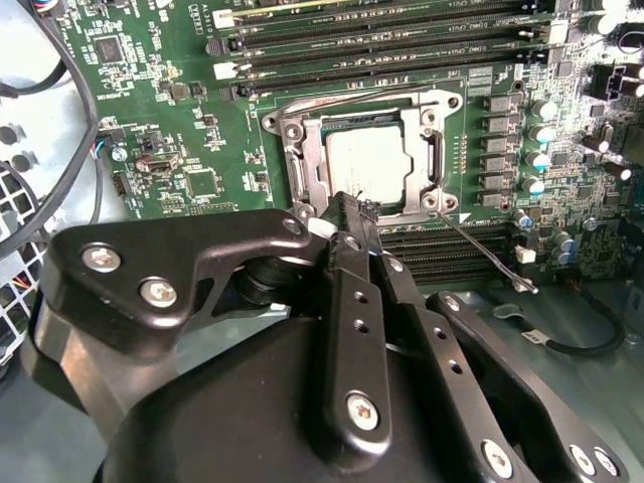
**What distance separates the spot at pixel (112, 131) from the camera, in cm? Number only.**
21.5

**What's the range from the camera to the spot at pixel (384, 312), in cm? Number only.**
11.1

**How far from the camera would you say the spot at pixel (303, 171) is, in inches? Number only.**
8.5

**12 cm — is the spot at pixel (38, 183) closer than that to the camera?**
No.

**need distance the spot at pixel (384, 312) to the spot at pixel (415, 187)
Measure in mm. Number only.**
120

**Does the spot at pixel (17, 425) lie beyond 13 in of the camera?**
No.

